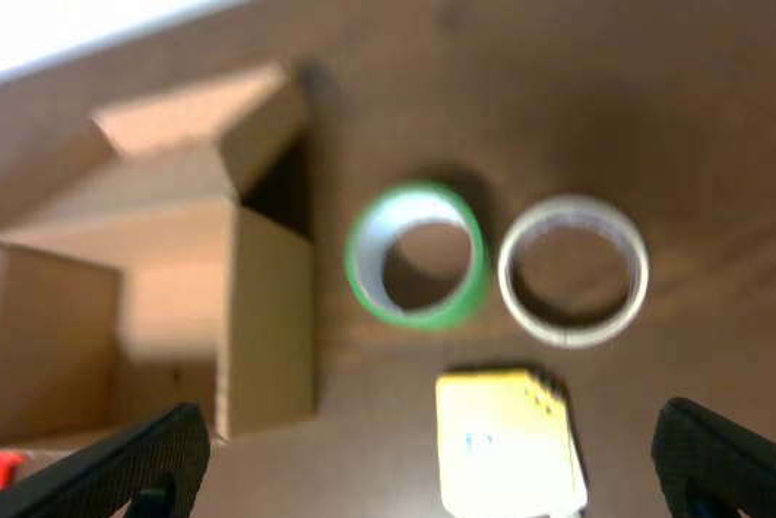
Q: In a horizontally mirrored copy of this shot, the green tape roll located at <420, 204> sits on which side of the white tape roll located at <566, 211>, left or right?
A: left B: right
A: B
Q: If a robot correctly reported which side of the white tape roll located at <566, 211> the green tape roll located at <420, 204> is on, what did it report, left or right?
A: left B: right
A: A
